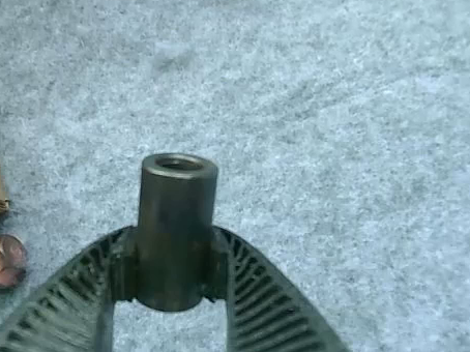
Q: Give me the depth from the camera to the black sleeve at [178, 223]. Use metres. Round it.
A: 0.10 m or so.
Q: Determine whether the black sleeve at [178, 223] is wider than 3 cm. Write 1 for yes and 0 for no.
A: 0
